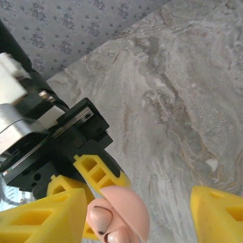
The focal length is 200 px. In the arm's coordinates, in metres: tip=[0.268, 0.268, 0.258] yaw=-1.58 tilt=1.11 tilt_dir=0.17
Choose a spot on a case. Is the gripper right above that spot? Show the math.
Case: at (126, 213)
Going straight down, the gripper lands at: (195, 241)
Offset right in the picture: about -0.021 m
Offset up in the picture: about 0.001 m
Picture right, in the arm's axes = (cos(yaw), sin(yaw)) = (cos(-1.58), sin(-1.58)) = (-0.009, -1.000)
Picture up, in the arm's axes = (-sin(yaw), cos(yaw)) = (1.000, -0.009)
Move = offset right * picture right + offset up * picture up = -0.021 * (-0.009, -1.000) + 0.001 * (1.000, -0.009) = (0.001, 0.021) m
New position = tip + move = (0.268, 0.268) + (0.001, 0.021) = (0.269, 0.289) m
Length of the move = sqrt(0.001^2 + 0.021^2) = 0.021 m
Lined up (within 0.02 m)? 0.021 >= 0.02, so no
